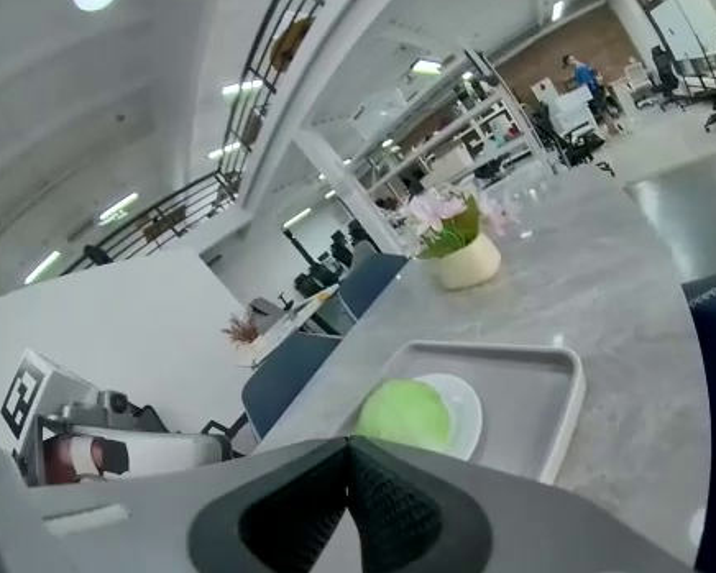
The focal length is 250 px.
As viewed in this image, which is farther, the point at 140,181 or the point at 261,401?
the point at 140,181

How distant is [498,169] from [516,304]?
20.599 ft

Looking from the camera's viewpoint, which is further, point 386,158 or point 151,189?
point 151,189

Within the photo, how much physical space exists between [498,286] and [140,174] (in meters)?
7.29

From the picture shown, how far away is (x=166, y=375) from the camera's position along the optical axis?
220.2 centimetres

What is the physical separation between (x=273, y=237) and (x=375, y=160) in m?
3.75

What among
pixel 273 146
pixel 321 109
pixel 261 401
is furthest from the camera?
pixel 273 146

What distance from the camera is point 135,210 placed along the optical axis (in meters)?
5.00

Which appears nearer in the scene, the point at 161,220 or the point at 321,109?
the point at 321,109

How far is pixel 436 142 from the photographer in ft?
7.55

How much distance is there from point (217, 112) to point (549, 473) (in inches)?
245.29

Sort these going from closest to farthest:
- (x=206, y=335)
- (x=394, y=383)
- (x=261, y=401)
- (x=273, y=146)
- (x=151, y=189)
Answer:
1. (x=394, y=383)
2. (x=261, y=401)
3. (x=206, y=335)
4. (x=273, y=146)
5. (x=151, y=189)

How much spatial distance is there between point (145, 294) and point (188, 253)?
754mm

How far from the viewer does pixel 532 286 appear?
0.35 meters

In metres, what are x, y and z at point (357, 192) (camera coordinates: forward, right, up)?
(3.205, -0.008, 1.220)

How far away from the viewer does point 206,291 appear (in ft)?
9.29

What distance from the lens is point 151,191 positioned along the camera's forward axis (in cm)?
506.2

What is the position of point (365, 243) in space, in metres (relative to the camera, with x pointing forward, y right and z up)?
(2.171, 0.064, 0.372)

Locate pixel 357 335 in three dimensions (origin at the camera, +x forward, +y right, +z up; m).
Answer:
(0.672, -0.002, -0.134)

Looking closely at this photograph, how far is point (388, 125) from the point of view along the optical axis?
252.6 centimetres

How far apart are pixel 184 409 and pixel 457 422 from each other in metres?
3.00

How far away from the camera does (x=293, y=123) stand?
9.831ft

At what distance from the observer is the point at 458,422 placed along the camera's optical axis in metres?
0.23
